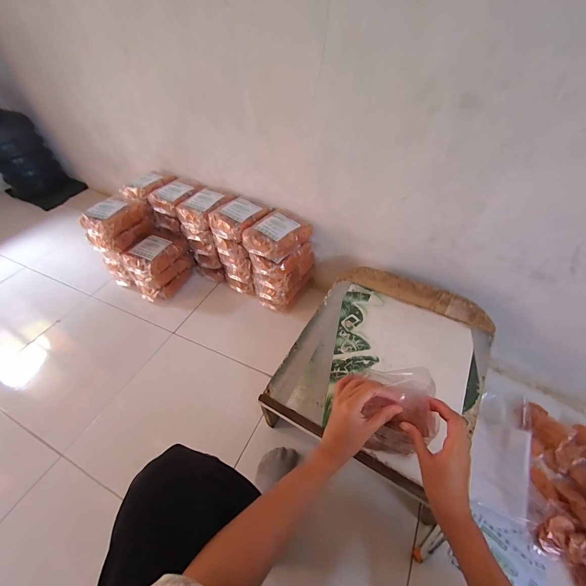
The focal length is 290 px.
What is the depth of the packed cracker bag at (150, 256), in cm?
100.5
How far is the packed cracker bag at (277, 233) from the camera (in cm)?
85.8
